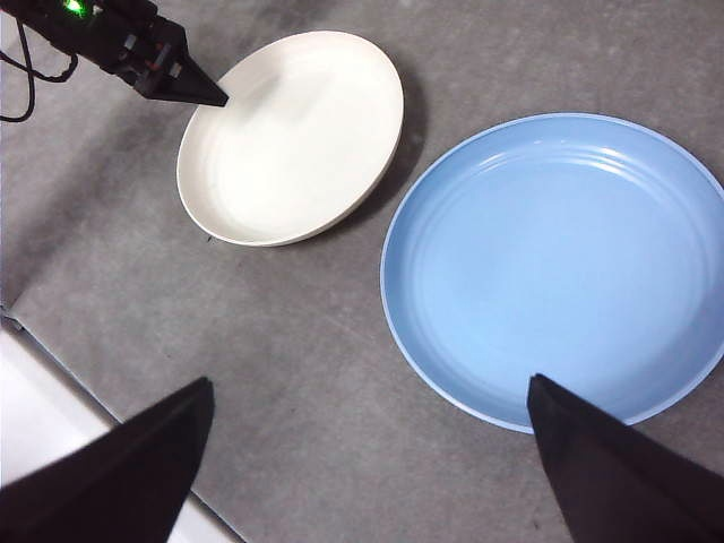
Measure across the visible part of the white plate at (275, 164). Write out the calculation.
True span ≈ 20.0 cm
Edge pixels: (203, 227), (381, 50)
Apparent span = √((381 - 203)² + (227 - 50)²) = 251 px
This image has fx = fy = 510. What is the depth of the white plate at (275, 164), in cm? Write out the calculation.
Distance = focal length × true span / apparent span = 510 × 20.0 / 251 = 40.6 cm
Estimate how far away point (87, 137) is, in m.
0.54
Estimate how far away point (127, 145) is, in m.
0.51
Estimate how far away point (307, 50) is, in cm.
45.3
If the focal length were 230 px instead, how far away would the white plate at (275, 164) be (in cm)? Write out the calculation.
Distance = focal length × true span / apparent span = 230 × 20.0 / 251 = 18.3 cm
